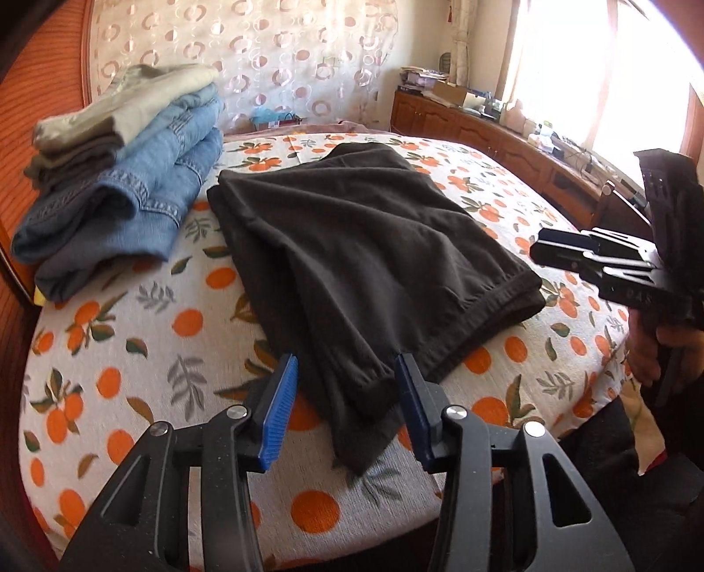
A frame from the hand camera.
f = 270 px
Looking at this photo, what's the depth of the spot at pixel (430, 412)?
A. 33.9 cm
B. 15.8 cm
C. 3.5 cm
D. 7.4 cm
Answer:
D.
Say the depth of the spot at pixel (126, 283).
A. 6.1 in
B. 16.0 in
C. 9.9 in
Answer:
A.
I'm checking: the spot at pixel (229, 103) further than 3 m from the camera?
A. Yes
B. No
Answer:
B.
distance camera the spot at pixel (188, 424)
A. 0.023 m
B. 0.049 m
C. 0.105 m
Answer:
C.
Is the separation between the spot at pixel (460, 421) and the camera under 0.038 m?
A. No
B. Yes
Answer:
A.
